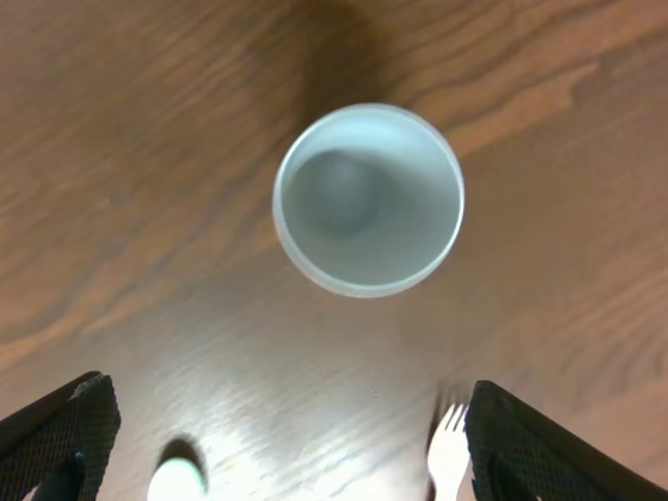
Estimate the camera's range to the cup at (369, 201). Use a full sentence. The cup at (369, 201) lies at roughly 26.5 centimeters from the camera.
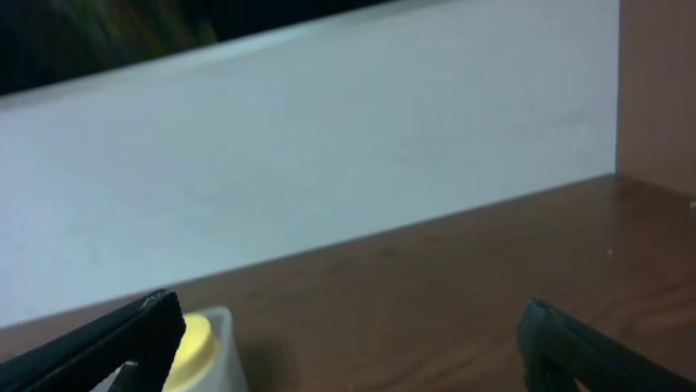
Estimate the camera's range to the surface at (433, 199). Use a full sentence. The surface at (433, 199) lies at roughly 64.0 centimeters from the camera.
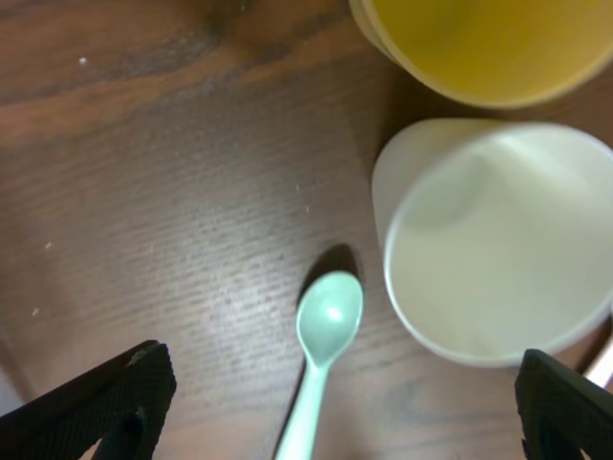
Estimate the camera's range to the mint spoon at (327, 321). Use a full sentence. The mint spoon at (327, 321) lies at roughly 20.8 centimeters from the camera.
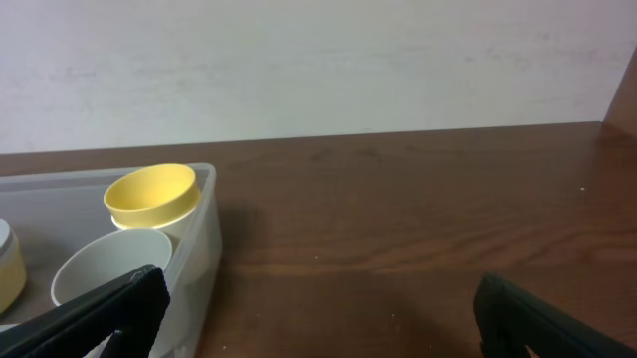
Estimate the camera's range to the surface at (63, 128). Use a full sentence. The surface at (63, 128) lies at roughly 59.6 centimeters from the camera.
